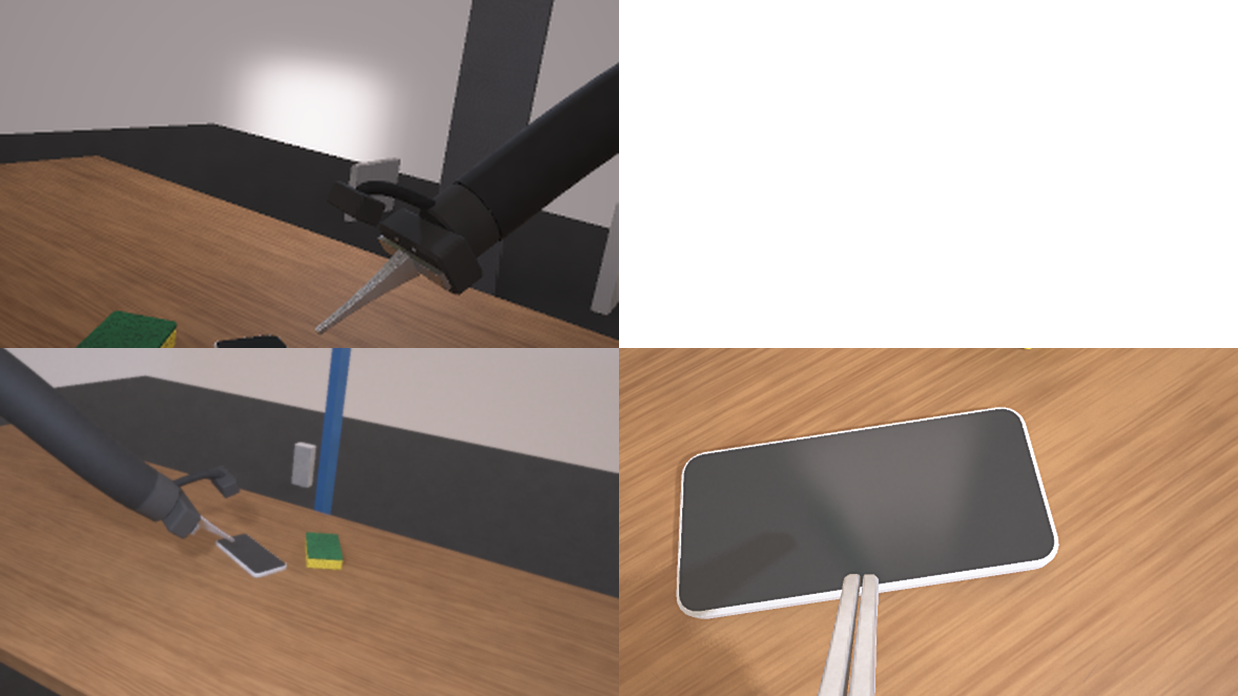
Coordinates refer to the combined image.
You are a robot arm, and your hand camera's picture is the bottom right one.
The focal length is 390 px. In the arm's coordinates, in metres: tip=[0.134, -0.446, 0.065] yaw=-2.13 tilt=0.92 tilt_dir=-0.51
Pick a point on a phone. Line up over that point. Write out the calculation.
Phone: pixel (861, 512)
Where the gripper would land if lowered vertically: (878, 603)
Offset right in the image ≈ -0.007 m
Offset up in the image ≈ 0.036 m
Image right, in the arm's axes = (cos(yaw), sin(yaw)) = (cos(-2.13), sin(-2.13)) = (-0.531, -0.848)
Image up, in the arm's axes = (-sin(yaw), cos(yaw)) = (0.848, -0.531)
Move = offset right * image right + offset up * image up = -0.007 * (-0.531, -0.848) + 0.036 * (0.848, -0.531) = (0.034, -0.013) m
Goal = tip + move = (0.134, -0.446) + (0.034, -0.013) = (0.168, -0.459) m
Length of the move = sqrt(0.034^2 + (-0.013)^2) = 0.036 m
Lined up before the move (within 0.02 m)? 0.036 >= 0.02, so no
